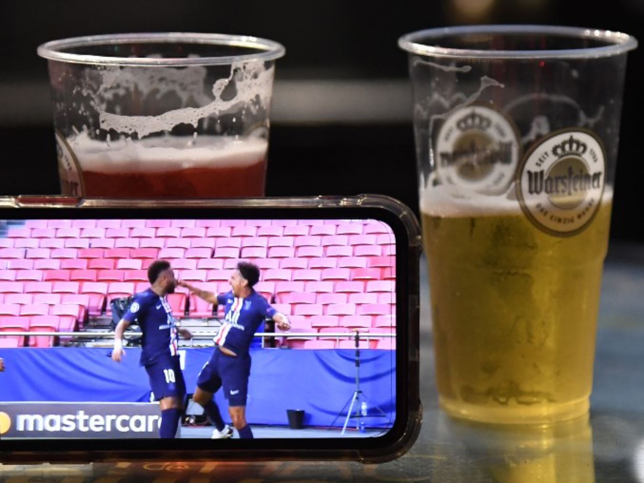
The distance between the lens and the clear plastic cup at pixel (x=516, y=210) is 57.9cm.
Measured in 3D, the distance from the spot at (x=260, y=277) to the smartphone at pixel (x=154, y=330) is 3.6cm.
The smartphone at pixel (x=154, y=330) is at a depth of 52.6cm.
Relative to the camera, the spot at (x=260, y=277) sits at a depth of 52.7cm.
